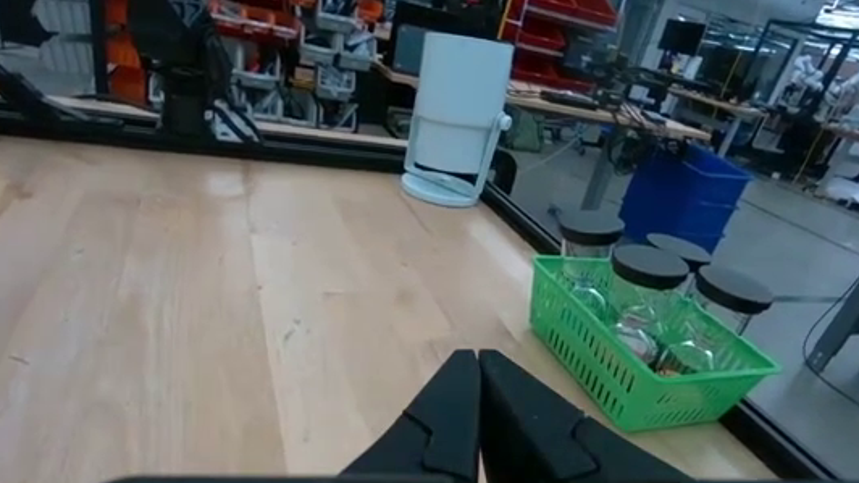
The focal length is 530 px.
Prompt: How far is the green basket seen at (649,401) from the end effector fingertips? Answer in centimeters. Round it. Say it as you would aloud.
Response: Twenty-five centimetres.

